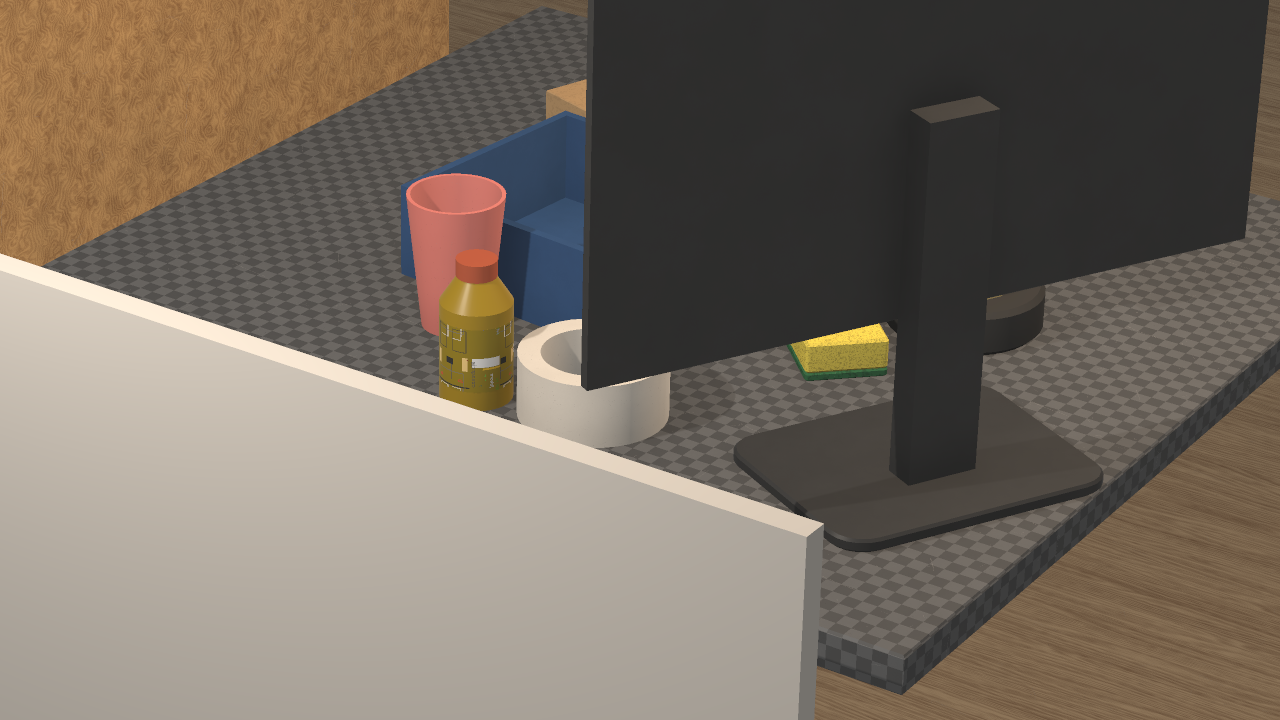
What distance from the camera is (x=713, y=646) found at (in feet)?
7.750

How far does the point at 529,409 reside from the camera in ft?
8.987

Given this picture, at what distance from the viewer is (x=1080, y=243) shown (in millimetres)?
2690

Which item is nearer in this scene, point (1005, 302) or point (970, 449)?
point (970, 449)

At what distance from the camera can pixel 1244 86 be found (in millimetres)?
2706

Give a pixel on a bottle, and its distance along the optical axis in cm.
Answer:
[476, 334], 274.5 cm

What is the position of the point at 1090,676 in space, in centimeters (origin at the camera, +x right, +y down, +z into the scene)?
(45.8, 32.2, 395.0)

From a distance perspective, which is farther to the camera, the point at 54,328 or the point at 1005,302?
the point at 1005,302

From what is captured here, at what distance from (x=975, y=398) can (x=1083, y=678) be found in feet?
4.379

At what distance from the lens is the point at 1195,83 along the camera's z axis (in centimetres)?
268.2

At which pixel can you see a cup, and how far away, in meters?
(450, 231), 2.828 meters

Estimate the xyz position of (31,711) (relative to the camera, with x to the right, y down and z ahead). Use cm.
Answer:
(-43.0, 24.8, 274.1)

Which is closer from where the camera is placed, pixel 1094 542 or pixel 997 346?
pixel 997 346

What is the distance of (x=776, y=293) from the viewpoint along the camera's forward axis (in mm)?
2574

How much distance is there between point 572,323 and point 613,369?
266 millimetres

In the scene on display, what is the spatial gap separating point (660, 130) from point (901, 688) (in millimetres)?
389

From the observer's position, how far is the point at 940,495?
2655 millimetres

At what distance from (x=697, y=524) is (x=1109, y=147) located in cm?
50.4

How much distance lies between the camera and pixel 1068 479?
2680 mm
